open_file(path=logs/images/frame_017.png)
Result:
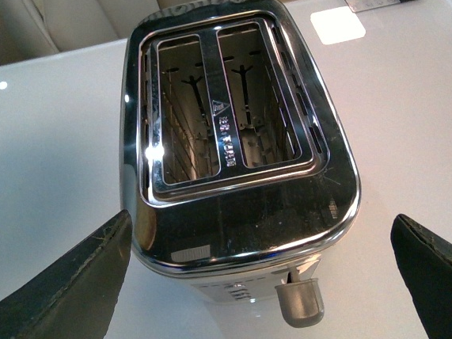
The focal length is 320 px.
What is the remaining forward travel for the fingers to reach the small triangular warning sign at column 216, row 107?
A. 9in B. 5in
B
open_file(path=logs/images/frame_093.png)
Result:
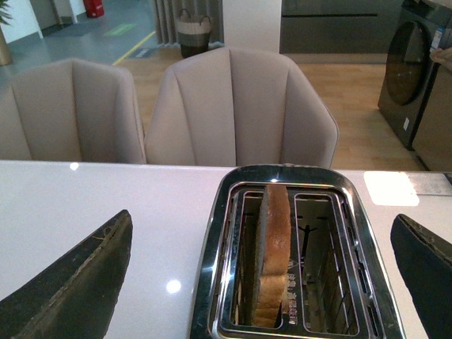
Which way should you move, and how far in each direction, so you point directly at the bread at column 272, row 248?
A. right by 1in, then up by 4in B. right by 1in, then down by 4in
B
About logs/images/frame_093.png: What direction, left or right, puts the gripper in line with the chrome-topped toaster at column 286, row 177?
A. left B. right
B
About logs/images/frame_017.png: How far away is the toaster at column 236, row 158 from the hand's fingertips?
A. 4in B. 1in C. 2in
A
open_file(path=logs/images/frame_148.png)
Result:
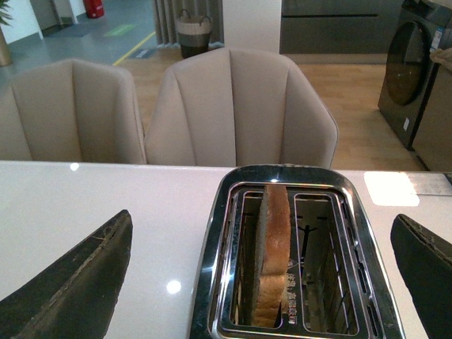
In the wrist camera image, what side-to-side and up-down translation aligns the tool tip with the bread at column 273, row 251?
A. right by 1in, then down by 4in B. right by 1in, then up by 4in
A
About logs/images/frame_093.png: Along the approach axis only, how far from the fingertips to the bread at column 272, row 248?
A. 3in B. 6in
A
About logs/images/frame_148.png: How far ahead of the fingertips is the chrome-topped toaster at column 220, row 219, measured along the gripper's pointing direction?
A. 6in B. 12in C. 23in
A
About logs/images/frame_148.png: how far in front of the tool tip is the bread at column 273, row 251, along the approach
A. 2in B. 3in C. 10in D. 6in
B
